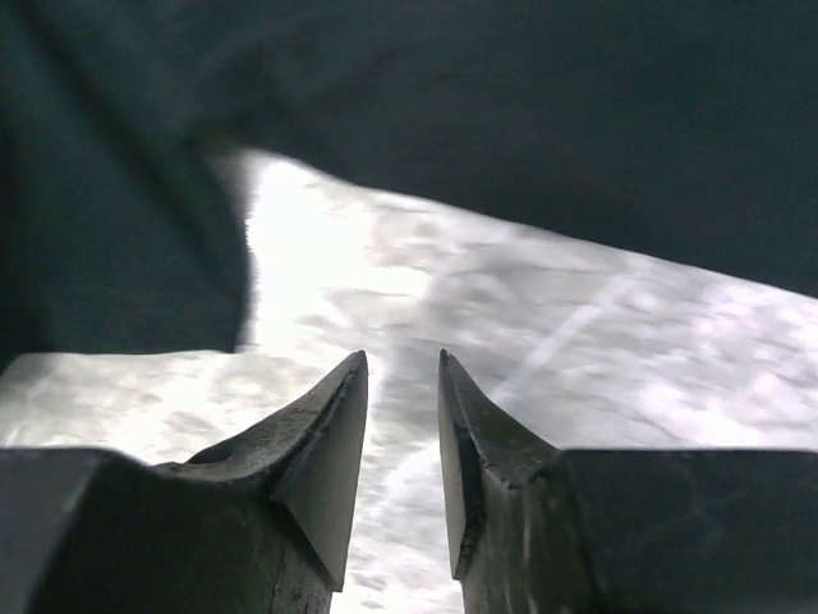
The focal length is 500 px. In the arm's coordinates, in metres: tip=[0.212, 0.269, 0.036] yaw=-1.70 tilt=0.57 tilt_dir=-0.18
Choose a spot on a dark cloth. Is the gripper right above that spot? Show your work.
Dark cloth: pixel (632, 124)
Going straight down, the gripper lands at: (402, 335)
Offset right in the picture ≈ 0.071 m
Offset up in the picture ≈ 0.070 m
Picture right, in the arm's axes = (cos(yaw), sin(yaw)) = (cos(-1.70), sin(-1.70)) = (-0.129, -0.992)
Picture up, in the arm's axes = (-sin(yaw), cos(yaw)) = (0.992, -0.129)
Move = offset right × picture right + offset up × picture up = 0.071 × (-0.129, -0.992) + 0.070 × (0.992, -0.129) = (0.060, -0.079) m
New position = tip + move = (0.212, 0.269) + (0.060, -0.079) = (0.272, 0.190) m
Length of the move = √(0.060² + (-0.079)²) = 0.099 m
Lined up (within 0.02 m)? 0.099 ≥ 0.02, so no
